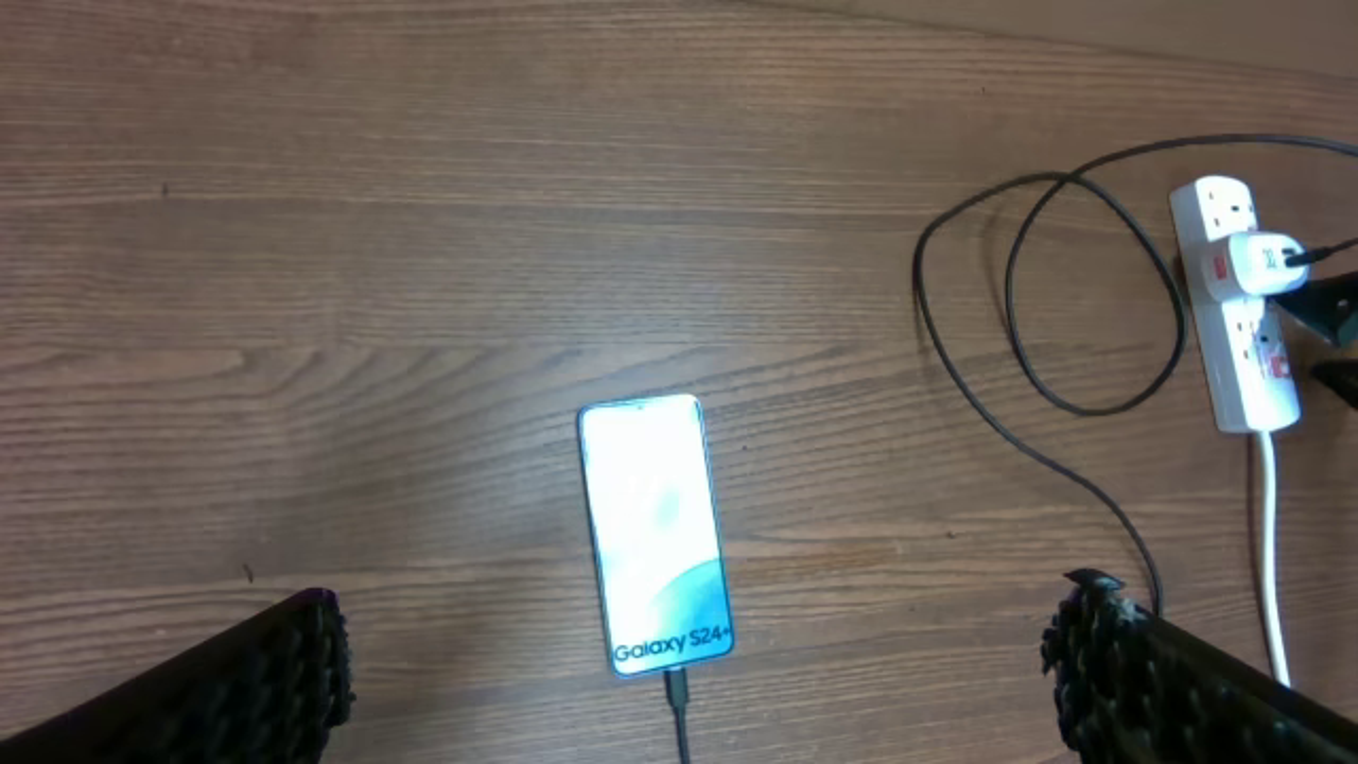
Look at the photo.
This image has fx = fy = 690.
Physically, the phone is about 16 cm in length.
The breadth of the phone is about 8 cm.
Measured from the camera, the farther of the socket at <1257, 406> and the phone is the socket.
